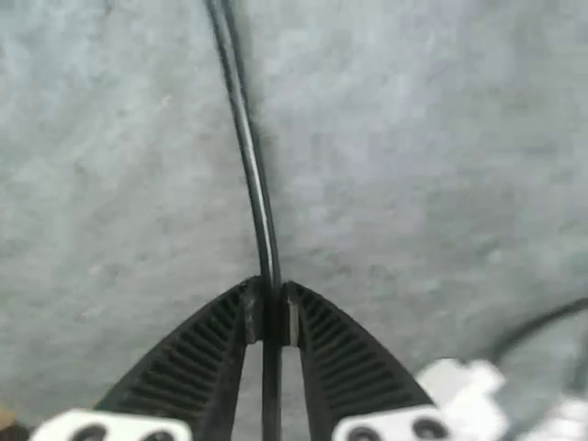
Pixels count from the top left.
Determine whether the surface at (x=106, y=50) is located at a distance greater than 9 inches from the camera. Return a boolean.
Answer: false
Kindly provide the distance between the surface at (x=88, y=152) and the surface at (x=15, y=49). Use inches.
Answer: 1.1 inches
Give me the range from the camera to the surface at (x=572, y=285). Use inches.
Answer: 6.2 inches
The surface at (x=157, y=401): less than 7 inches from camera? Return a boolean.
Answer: true
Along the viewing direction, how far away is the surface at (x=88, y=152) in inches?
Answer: 4.2 inches
